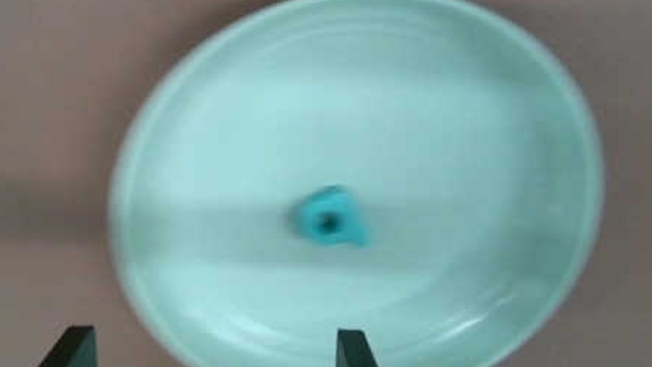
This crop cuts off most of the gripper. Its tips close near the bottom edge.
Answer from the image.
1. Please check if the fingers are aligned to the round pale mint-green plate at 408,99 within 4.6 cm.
no
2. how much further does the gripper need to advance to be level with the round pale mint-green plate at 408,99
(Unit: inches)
Still 3.1 in.
